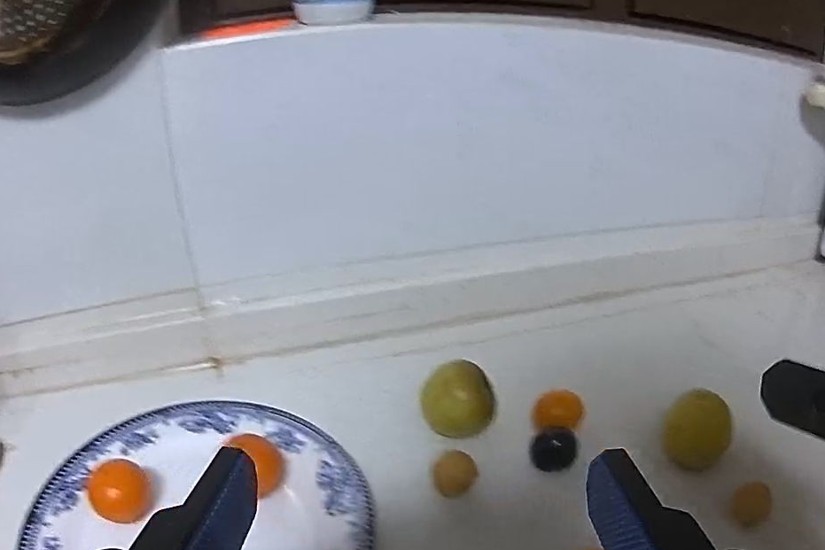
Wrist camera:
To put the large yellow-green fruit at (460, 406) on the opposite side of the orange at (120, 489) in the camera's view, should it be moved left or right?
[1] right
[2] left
2
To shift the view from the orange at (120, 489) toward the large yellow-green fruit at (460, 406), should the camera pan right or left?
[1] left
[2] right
2
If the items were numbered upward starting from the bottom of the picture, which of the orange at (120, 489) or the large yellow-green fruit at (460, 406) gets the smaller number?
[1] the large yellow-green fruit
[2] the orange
2
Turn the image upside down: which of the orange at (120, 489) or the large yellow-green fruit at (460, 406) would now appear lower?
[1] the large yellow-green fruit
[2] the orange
1
